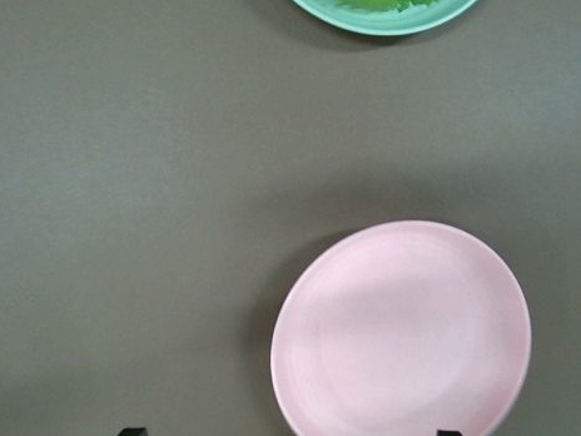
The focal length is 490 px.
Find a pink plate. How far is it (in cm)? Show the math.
Position in the image: (402, 336)
Opposite edges: (282, 408), (519, 286)
Size in pixels = √((519 − 282)² + (408 − 286)²) = 267 px
Actual size ≈ 20.3 cm
Depth = focal length × actual size / size in pixels = 490 × 20.3 / 267 = 37.3 cm
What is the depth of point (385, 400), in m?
0.393
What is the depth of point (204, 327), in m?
0.362
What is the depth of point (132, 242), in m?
0.342
